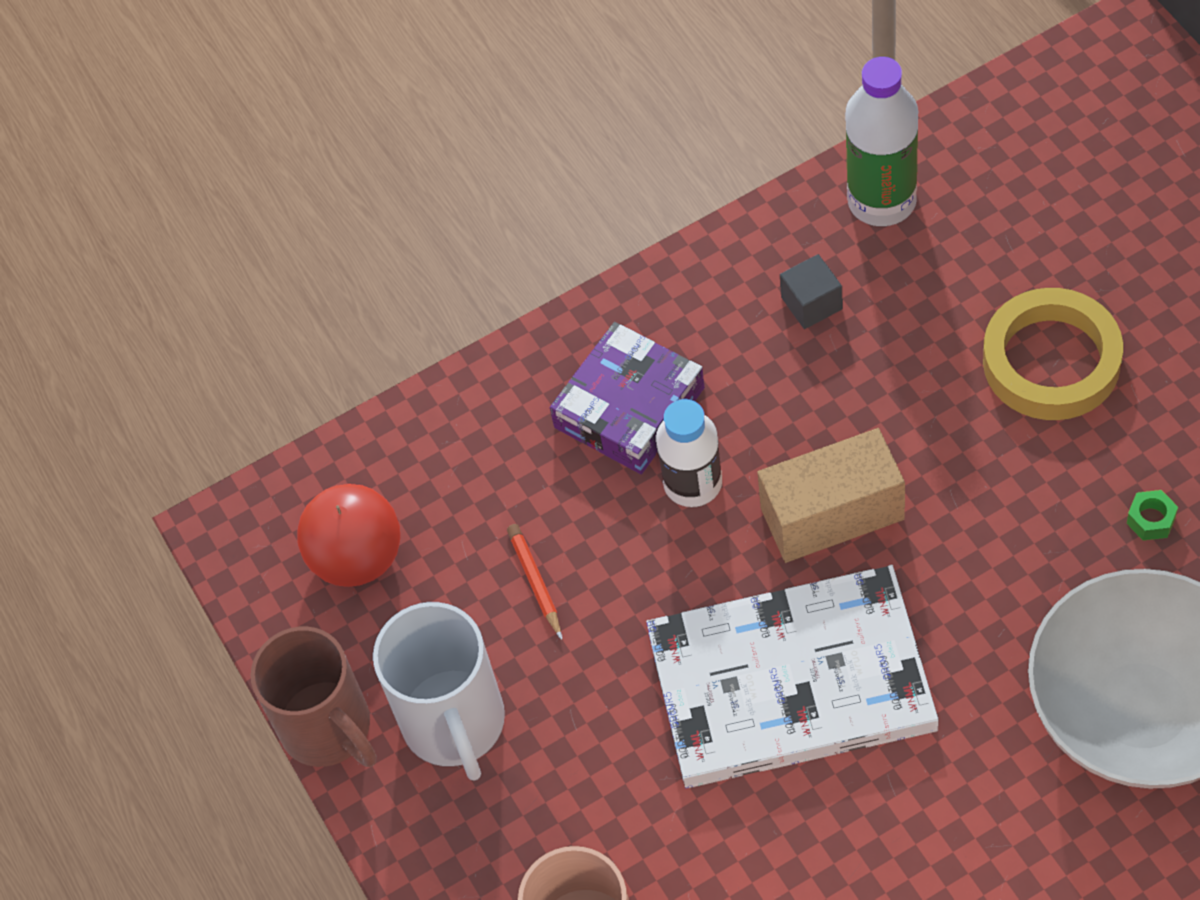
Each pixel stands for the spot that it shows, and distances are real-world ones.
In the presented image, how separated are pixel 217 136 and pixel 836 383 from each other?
60.28 inches

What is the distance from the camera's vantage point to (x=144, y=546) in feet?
9.862

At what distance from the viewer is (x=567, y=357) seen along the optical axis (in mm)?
2017

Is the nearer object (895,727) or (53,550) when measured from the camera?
(895,727)

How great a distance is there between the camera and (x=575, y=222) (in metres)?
3.176

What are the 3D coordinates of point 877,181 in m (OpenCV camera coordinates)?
(0.220, -0.213, 1.996)

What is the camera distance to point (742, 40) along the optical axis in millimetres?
3293

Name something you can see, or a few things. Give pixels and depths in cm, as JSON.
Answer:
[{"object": "bottle", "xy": [882, 146], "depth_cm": 195.5}, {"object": "mug", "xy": [303, 684], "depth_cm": 188.5}]

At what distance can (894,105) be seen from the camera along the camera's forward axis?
1.934 meters

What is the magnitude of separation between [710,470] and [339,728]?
1.115ft

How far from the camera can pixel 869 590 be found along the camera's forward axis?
1.867 m

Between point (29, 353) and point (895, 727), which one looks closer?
point (895, 727)

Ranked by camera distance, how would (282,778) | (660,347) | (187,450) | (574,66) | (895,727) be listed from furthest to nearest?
1. (574,66)
2. (187,450)
3. (282,778)
4. (660,347)
5. (895,727)

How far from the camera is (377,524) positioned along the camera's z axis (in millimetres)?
1887

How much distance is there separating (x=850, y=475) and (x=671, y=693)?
210 mm

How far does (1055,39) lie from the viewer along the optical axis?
6.973 ft

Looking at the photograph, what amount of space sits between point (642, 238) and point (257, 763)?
82.0 cm

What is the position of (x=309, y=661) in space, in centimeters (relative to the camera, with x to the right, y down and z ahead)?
(-21.5, 15.6, 185.8)
